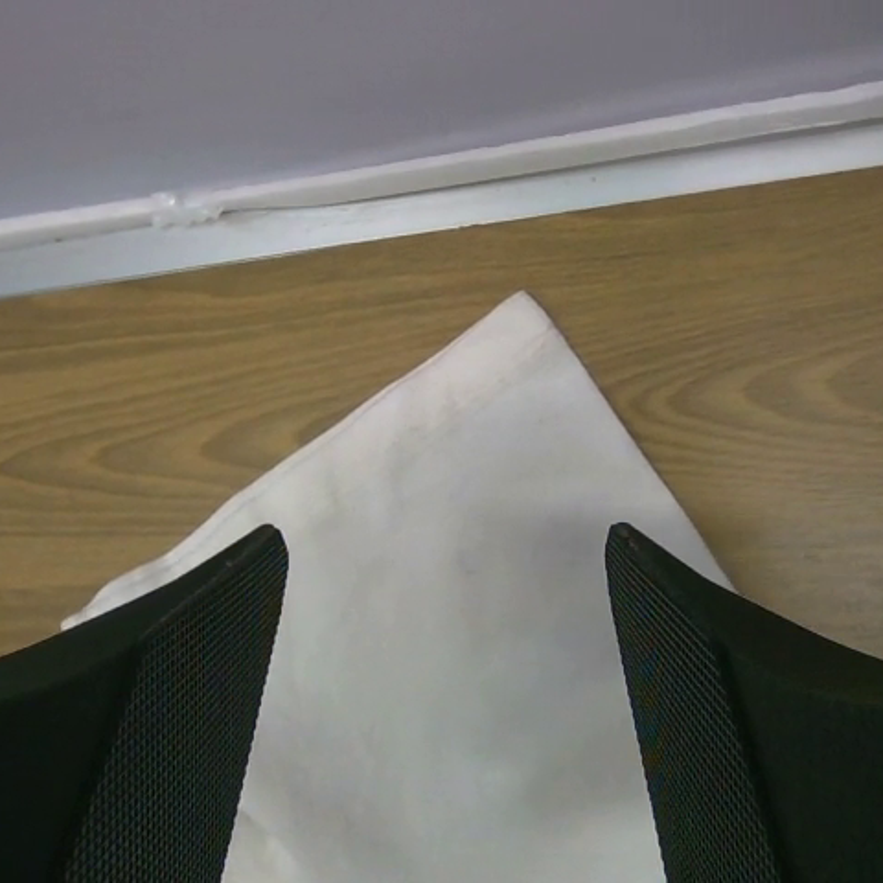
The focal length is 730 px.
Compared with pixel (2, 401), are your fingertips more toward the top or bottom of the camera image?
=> bottom
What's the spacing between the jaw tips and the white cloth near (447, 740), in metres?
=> 0.091 metres
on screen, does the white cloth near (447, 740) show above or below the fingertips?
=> below
